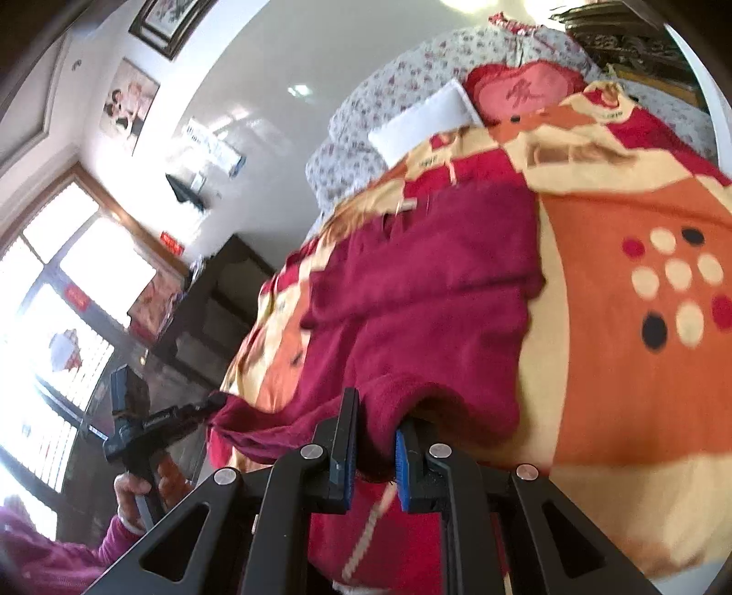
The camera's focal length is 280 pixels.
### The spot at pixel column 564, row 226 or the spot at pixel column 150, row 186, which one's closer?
The closer one is the spot at pixel column 564, row 226.

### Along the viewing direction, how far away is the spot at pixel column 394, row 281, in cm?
Close to 38.6 cm.

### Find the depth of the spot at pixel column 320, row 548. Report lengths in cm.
Close to 22.4 cm.

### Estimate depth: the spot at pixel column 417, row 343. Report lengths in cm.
Estimated at 30.0 cm.

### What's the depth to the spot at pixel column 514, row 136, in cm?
43.2 cm from the camera.

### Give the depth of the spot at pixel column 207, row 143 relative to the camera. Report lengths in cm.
Approximately 131.2 cm.

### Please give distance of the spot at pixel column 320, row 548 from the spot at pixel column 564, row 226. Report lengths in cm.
Estimated: 45.0 cm.

